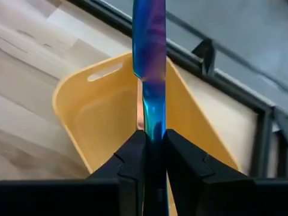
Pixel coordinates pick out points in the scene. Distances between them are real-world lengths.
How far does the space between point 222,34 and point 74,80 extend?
1850 millimetres

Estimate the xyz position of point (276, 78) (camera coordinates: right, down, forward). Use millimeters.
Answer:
(1210, -266, 1794)

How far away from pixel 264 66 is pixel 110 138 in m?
1.97

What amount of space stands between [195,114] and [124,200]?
209mm

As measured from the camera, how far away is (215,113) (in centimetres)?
34.6

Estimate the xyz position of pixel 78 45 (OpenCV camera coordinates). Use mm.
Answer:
(-101, -95, 298)

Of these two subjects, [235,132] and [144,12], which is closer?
[144,12]

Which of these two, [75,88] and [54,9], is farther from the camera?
[54,9]

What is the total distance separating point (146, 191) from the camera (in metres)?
0.10

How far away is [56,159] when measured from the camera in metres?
0.24

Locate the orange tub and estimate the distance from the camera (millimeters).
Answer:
(109,122), 272 millimeters

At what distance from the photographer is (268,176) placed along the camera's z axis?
32.4 cm

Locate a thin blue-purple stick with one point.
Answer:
(150, 60)

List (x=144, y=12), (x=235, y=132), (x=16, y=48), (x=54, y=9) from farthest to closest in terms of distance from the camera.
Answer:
(x=235, y=132), (x=54, y=9), (x=16, y=48), (x=144, y=12)

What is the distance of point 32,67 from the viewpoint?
265mm

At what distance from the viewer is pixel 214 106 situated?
0.35 m

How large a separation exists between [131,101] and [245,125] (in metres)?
0.22

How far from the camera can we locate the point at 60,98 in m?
0.20

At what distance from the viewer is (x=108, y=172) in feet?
0.20
